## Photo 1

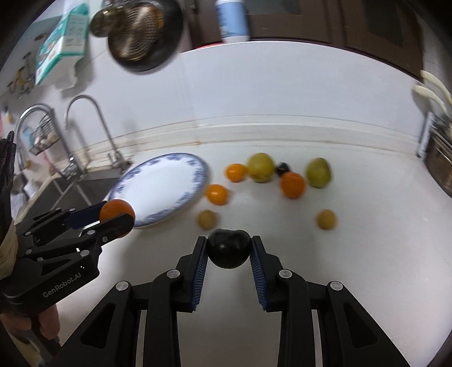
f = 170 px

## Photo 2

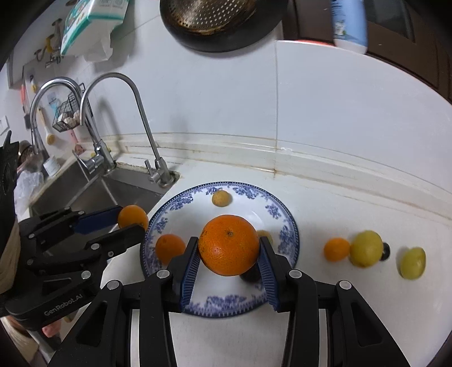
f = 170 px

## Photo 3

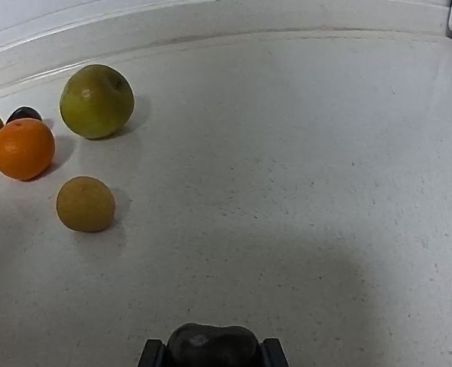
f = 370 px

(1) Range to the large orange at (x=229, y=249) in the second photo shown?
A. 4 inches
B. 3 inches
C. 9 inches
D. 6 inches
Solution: A
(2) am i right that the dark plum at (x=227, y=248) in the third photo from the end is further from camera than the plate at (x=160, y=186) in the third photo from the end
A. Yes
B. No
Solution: B
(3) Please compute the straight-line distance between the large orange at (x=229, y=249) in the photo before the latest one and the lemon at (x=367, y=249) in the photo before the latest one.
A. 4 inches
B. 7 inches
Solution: B
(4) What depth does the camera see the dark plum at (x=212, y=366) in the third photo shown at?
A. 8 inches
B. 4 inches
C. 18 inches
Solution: B
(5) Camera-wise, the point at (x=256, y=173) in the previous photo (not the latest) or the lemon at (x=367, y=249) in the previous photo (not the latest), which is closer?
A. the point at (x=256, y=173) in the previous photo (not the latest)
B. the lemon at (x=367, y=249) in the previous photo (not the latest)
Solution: B
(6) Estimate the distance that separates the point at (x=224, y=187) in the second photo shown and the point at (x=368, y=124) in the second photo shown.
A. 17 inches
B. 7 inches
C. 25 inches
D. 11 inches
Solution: D
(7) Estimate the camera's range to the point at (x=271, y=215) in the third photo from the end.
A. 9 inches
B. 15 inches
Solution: A
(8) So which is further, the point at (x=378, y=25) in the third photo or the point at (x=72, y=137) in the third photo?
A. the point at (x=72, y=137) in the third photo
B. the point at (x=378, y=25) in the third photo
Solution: B
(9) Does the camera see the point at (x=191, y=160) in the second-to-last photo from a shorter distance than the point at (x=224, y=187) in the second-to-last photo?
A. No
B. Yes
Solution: A
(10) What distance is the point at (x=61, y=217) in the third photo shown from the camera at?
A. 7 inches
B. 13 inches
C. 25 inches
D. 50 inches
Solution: A
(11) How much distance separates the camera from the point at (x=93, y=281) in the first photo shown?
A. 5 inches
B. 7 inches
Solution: B
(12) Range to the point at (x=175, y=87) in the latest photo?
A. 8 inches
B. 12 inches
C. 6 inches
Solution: B
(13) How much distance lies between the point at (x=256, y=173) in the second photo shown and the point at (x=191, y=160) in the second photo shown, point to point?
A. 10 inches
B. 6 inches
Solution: B
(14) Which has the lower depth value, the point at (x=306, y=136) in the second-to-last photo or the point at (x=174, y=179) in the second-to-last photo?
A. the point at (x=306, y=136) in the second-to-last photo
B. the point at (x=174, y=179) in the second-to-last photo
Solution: A
